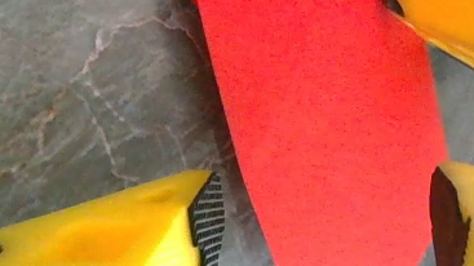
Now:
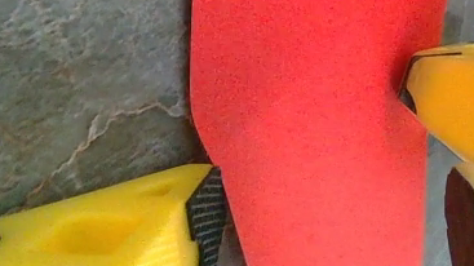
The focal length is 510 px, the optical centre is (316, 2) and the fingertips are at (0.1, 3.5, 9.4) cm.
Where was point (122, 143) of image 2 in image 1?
[128, 54]
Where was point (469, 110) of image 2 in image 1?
out of view
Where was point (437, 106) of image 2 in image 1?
[420, 3]
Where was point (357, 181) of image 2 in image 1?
[360, 96]
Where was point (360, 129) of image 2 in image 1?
[356, 41]
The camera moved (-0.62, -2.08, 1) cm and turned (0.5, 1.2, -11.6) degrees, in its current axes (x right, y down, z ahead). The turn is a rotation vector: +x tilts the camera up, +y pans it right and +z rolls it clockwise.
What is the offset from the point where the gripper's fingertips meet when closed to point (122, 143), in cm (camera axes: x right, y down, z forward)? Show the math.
Match in image 1: (128, 54)
Lens distortion: small
Without the rotation = (128, 54) rotated by (-0.5, -1.2, 11.6) degrees = (109, 19)
Disparity in y = 19 - 143 = -124 px
Pixels from centre = 19 - 2 = 17 px
Depth = (focal length * move down - pixels from centre * move ahead) / disparity = (510 * (-2.08) - 17 * 1) / (-124) = (-1060.8 - 17) / (-124) = -1077.8 / (-124) = 8.7 cm
Right of the camera = (x - centre x) * depth / focal length = (122 - 316) * 8.7 / 510 = -3.3 cm
Down from the camera = (y - centre y) * depth / focal length = (143 - 2) * 8.7 / 510 = 2.4 cm
From the fingertips = (right, down, depth) - fingertips = (-3.3, 2.4, 8.7) - (0.1, 3.5, 9.4) = (-3.4, -1.1, -0.7) cm
Between the fingers? maybe
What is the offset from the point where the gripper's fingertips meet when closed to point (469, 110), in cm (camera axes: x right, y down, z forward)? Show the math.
Match in image 1: out of view, so can't triangulate
Depth ~ 12.9 cm
Right of the camera = (x - centre x) * depth / focal length = (469 - 316) * 12.9 / 510 = 3.9 cm
Down from the camera = (y - centre y) * depth / focal length = (110 - 2) * 12.9 / 510 = 2.7 cm
From the fingertips = (right, down, depth) - fingertips = (3.9, 2.7, 12.9) - (0.1, 3.5, 9.4) = (3.8, -0.8, 3.5) cm
Between the fingers? no
